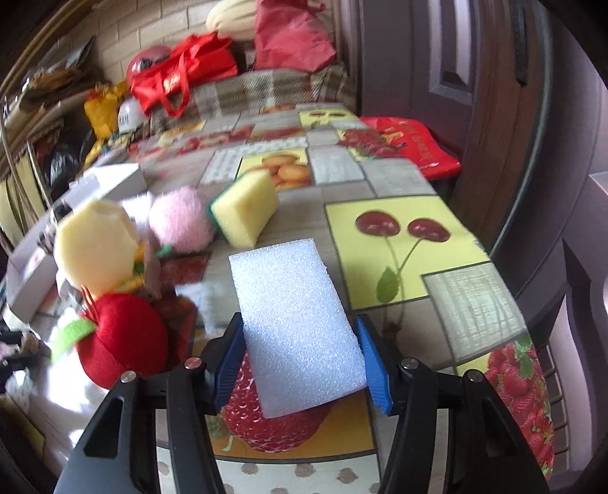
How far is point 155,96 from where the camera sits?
1.786 ft

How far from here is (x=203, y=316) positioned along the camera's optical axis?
0.145 meters

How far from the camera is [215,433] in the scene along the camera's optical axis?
3.69 inches

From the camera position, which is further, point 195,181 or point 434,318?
point 195,181

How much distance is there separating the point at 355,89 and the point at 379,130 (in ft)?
0.555

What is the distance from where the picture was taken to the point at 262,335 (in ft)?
0.323

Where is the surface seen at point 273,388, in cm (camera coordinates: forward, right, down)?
(8.8, -1.2, 5.5)

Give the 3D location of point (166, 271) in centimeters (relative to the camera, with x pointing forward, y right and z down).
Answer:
(17.6, -11.5, 1.2)

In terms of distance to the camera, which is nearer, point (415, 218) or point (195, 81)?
point (415, 218)

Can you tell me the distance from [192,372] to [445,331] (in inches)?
5.42

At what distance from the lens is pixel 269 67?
0.566 meters

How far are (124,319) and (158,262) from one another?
0.087 metres

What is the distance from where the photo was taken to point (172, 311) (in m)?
0.149

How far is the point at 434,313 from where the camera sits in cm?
13.0

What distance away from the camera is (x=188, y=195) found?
18.4cm

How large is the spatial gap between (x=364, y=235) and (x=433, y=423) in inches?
6.16
